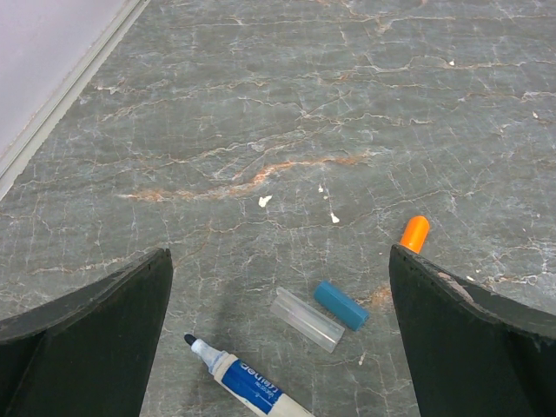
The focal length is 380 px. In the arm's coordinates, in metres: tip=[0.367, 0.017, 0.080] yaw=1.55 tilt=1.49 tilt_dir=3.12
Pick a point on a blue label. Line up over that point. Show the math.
Blue label: at (247, 382)
Spot straight below the gripper: (287, 311)
Error right in the image: about -0.019 m
Error up in the image: about -0.036 m
Image right, in the arm's axes = (cos(yaw), sin(yaw)) = (cos(1.55), sin(1.55)) = (0.021, 1.000)
Image up, in the arm's axes = (-sin(yaw), cos(yaw)) = (-1.000, 0.021)
Move = error right * image right + error up * image up = -0.019 * (0.021, 1.000) + (-0.036) * (-1.000, 0.021) = (0.036, -0.020) m
Target = tip + move = (0.367, 0.017) + (0.036, -0.020) = (0.403, -0.003) m
Length of the move = sqrt(0.036^2 + (-0.020)^2) = 0.041 m
Lined up before the move (within 0.02 m)? 0.041 >= 0.02, so no
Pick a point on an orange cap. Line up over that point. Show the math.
Orange cap: at (418, 226)
Spot straight below the gripper: (287, 311)
Error right in the image: about 0.079 m
Error up in the image: about 0.048 m
Image right, in the arm's axes = (cos(yaw), sin(yaw)) = (cos(1.55), sin(1.55)) = (0.021, 1.000)
Image up, in the arm's axes = (-sin(yaw), cos(yaw)) = (-1.000, 0.021)
Move = error right * image right + error up * image up = 0.079 * (0.021, 1.000) + 0.048 * (-1.000, 0.021) = (-0.046, 0.080) m
Target = tip + move = (0.367, 0.017) + (-0.046, 0.080) = (0.321, 0.097) m
Length of the move = sqrt((-0.046)^2 + 0.080^2) = 0.092 m
Lined up before the move (within 0.02 m)? 0.092 >= 0.02, so no
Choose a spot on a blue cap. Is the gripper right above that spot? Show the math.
Blue cap: at (336, 301)
Spot straight below the gripper: (287, 311)
Error right in the image: about 0.027 m
Error up in the image: about 0.004 m
Image right, in the arm's axes = (cos(yaw), sin(yaw)) = (cos(1.55), sin(1.55)) = (0.021, 1.000)
Image up, in the arm's axes = (-sin(yaw), cos(yaw)) = (-1.000, 0.021)
Move = error right * image right + error up * image up = 0.027 * (0.021, 1.000) + 0.004 * (-1.000, 0.021) = (-0.003, 0.027) m
Target = tip + move = (0.367, 0.017) + (-0.003, 0.027) = (0.364, 0.044) m
Length of the move = sqrt((-0.003)^2 + 0.027^2) = 0.027 m
Lined up (within 0.02 m)? 0.027 >= 0.02, so no
